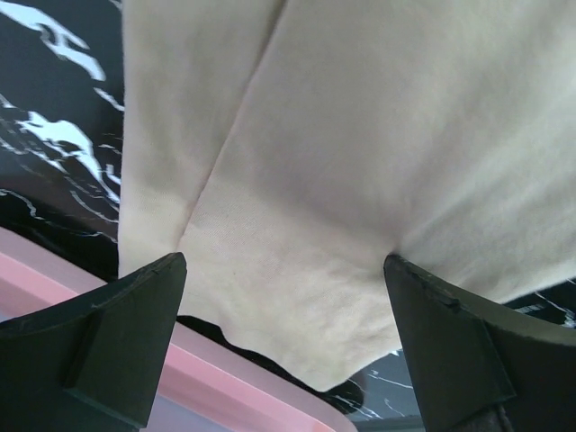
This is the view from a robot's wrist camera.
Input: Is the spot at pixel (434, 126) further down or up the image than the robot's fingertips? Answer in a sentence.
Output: The spot at pixel (434, 126) is further up in the image.
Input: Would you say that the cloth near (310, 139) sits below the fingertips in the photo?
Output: No.
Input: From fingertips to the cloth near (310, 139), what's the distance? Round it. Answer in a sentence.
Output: From the fingertips, the distance to the cloth near (310, 139) comes to 2 inches.
